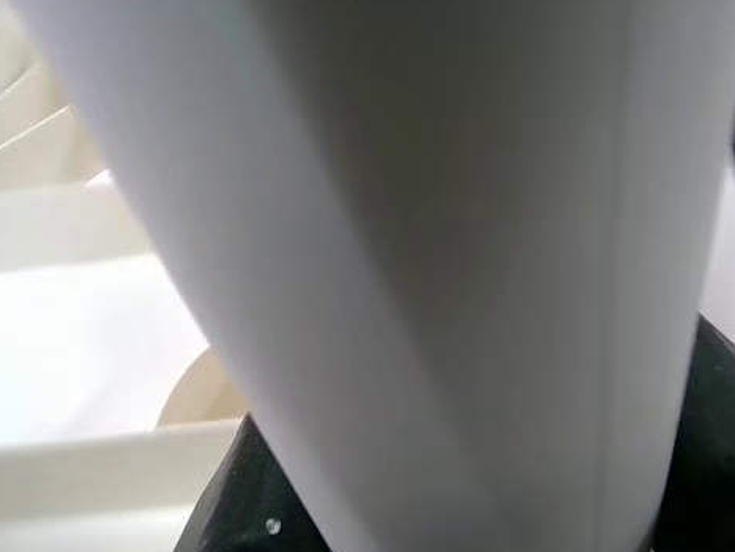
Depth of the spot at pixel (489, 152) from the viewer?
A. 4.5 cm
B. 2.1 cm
A.
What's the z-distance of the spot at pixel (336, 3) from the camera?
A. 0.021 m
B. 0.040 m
B.
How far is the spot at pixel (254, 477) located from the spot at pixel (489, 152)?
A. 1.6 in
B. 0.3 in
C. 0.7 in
A.
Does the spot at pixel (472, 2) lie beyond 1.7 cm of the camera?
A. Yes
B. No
A.
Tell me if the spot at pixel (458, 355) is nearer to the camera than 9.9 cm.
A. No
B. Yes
B.
